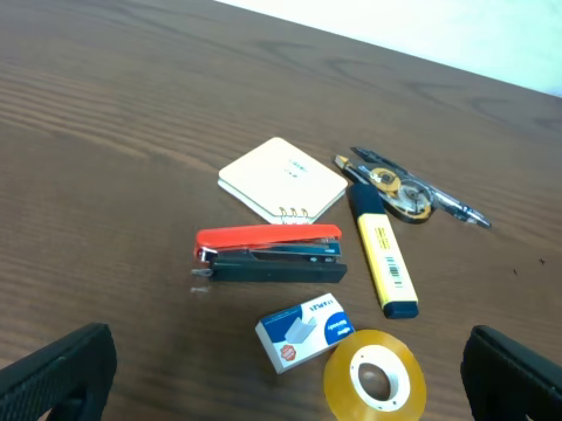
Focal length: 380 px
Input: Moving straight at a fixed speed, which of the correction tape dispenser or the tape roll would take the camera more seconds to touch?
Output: the correction tape dispenser
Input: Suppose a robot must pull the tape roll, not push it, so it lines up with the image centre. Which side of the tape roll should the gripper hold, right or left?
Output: left
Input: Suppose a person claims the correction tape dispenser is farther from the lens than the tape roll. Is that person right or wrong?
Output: right
